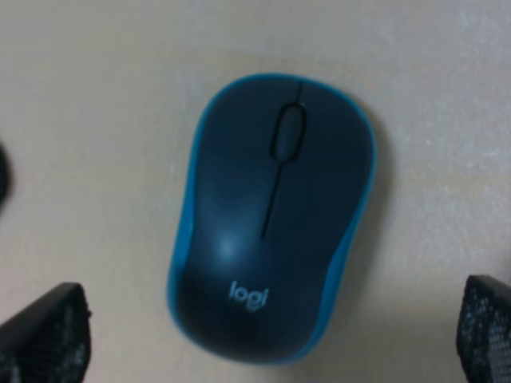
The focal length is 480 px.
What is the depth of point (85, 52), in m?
0.185
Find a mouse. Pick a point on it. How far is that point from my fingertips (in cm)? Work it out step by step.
Where the fingertips would meet: pixel (272, 318), depth: about 12.0 cm
Mouse: pixel (271, 219), depth: about 14.8 cm
Forward = object depth - fingertip depth = 14.8 - 12.0 = 2.8 cm
Right of the fingertips: about 0.1 cm
Down from the fingertips: about -2.3 cm
Straight-line distance = sqrt(forward^2 + right^2 + down^2) = sqrt(2.8^2 + 0.1^2 + (-2.3)^2) = 3.6 cm
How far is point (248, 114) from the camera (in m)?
0.158
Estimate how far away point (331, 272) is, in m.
0.153
